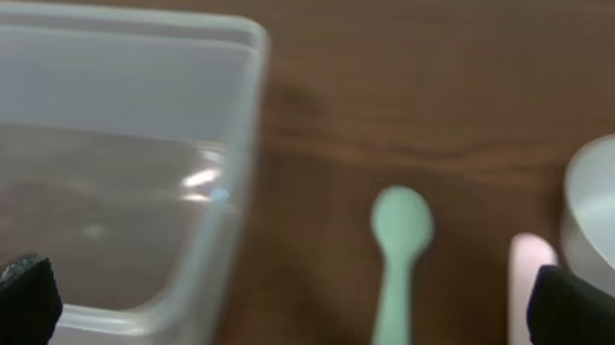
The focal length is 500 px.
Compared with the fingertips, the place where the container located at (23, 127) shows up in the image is higher.
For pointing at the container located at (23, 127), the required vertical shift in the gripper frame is down.
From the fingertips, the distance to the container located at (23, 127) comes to 33 cm.
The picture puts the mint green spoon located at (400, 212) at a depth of 30 cm.
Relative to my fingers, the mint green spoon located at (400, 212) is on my right.
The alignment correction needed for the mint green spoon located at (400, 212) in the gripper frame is 7 cm to the right and 10 cm down.
